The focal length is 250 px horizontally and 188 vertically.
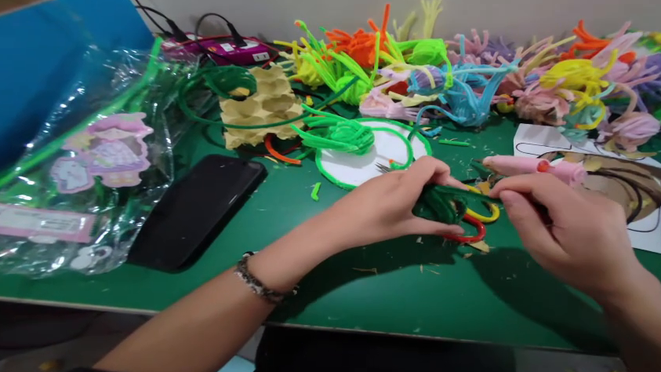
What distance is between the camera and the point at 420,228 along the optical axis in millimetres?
186

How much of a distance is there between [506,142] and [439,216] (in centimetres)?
25.9

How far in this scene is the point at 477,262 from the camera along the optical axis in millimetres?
231

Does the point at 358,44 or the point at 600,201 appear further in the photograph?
the point at 358,44

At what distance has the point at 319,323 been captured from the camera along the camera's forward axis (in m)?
0.223

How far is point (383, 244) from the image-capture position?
0.838ft

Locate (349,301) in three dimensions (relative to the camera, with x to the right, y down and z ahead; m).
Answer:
(0.019, 0.139, 0.227)

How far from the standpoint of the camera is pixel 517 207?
0.134 meters

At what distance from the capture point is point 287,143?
1.194ft

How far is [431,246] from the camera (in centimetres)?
24.5

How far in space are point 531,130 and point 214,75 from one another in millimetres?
442

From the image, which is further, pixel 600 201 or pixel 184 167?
pixel 184 167

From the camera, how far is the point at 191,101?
0.419m

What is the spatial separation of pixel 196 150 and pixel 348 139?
214mm

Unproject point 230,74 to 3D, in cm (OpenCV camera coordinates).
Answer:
(-12.1, -18.7, 34.8)

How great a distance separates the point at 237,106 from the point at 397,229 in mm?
326

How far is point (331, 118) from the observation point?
0.323 meters

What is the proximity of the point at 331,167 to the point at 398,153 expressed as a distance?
0.092m

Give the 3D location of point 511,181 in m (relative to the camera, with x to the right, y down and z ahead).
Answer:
(0.113, -0.004, 0.135)

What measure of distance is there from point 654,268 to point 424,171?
1.059ft
